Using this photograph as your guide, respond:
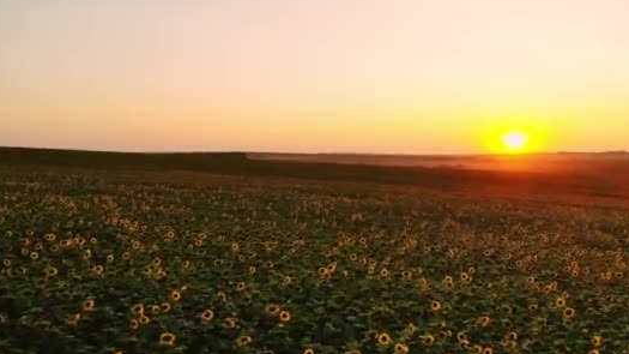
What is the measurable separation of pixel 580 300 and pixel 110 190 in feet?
76.1

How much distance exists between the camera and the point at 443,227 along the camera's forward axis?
2747 centimetres

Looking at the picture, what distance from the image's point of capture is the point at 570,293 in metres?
15.9

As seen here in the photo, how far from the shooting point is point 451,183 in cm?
7433

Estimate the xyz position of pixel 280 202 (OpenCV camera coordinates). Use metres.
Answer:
(-1.61, 1.21, 31.73)

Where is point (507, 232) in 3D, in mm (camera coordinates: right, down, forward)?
(8299, 2374, 28710)

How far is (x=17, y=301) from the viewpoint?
10548 millimetres

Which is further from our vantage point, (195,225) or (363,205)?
(363,205)

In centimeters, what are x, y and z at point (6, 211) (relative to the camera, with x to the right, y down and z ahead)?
(-848, 96, 1803)

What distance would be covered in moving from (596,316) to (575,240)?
49.7 ft

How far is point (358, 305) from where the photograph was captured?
41.6ft

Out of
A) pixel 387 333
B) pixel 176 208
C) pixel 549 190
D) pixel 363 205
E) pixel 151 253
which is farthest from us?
pixel 549 190

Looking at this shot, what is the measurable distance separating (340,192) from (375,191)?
255 inches

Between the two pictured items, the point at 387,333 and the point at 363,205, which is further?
the point at 363,205

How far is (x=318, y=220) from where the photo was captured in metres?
25.7

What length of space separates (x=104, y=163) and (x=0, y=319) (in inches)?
2378

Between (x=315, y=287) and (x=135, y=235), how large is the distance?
239 inches

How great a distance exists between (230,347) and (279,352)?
0.74 meters

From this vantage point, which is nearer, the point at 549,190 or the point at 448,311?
the point at 448,311

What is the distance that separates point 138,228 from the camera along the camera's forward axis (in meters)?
18.3

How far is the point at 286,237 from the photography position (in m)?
20.1

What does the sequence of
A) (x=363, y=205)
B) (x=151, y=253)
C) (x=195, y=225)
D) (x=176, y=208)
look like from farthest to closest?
(x=363, y=205) > (x=176, y=208) > (x=195, y=225) > (x=151, y=253)

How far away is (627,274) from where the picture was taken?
19.3m
